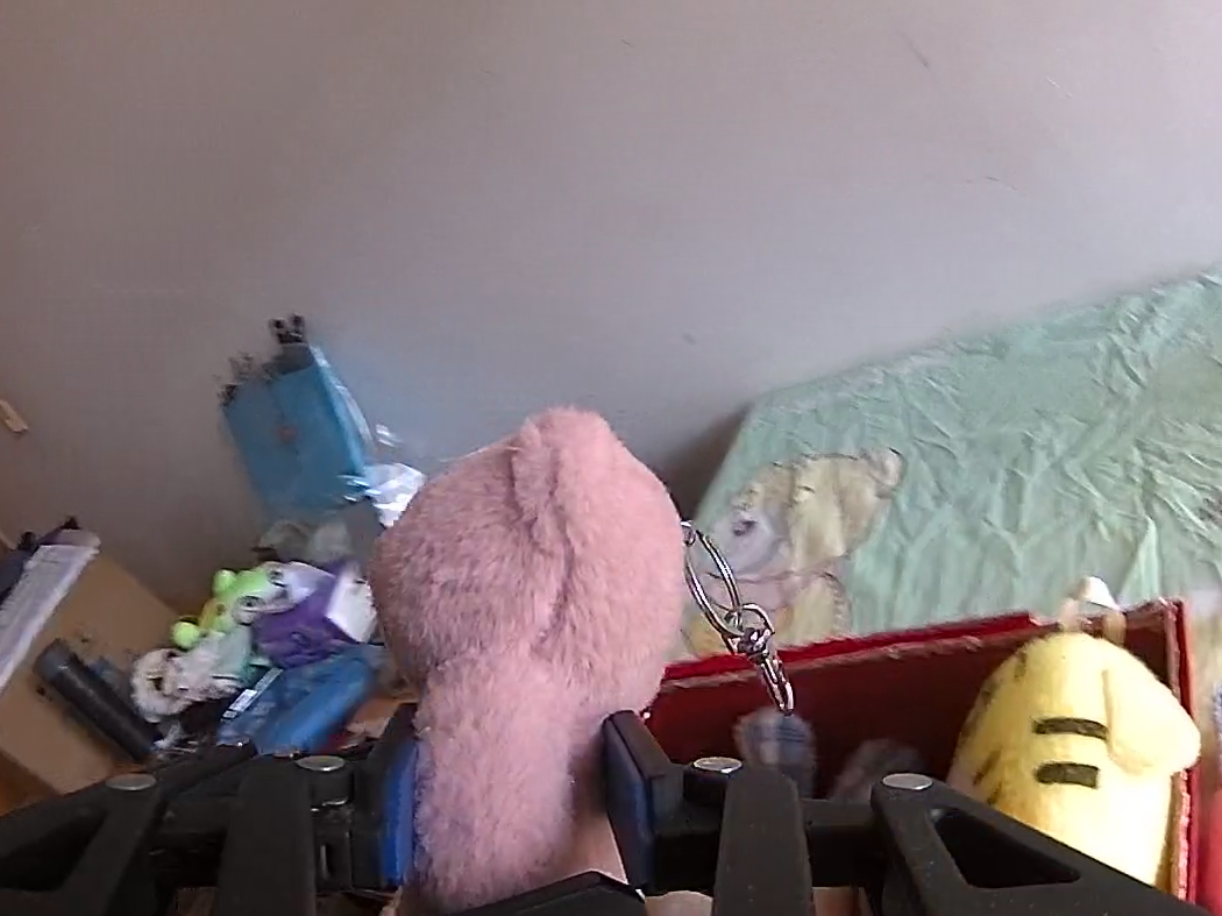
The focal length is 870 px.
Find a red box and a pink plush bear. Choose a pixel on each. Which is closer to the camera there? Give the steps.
Red box: pixel (900, 660), depth ≈ 27.4 cm
Pink plush bear: pixel (527, 643), depth ≈ 12.7 cm
Compare the depths: 12.7 < 27.4
Closer: pink plush bear
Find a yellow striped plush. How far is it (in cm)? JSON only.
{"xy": [1074, 747], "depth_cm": 17.0}
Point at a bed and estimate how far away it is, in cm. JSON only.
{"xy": [1098, 445], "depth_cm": 43.7}
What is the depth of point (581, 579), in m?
0.128
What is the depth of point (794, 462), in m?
0.634
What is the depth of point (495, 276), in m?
0.789
